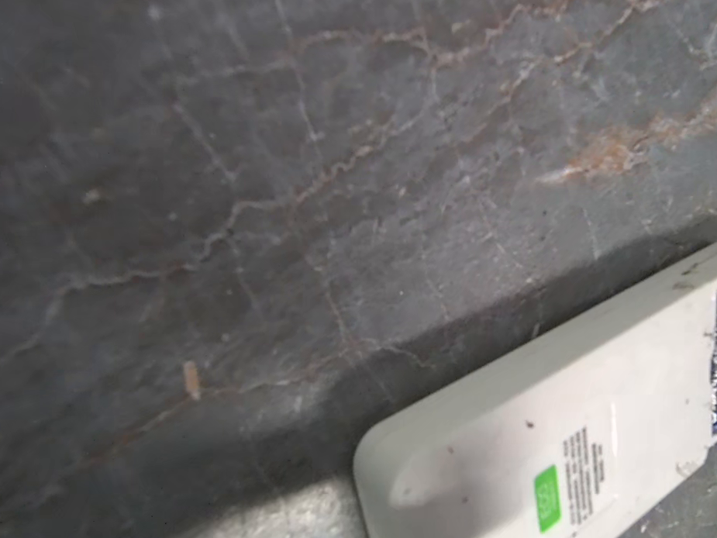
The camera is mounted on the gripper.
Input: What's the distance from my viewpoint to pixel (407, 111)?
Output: Its depth is about 10 cm.
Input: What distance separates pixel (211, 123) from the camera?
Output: 9 cm, roughly.
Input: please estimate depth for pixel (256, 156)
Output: 9 cm from the camera.
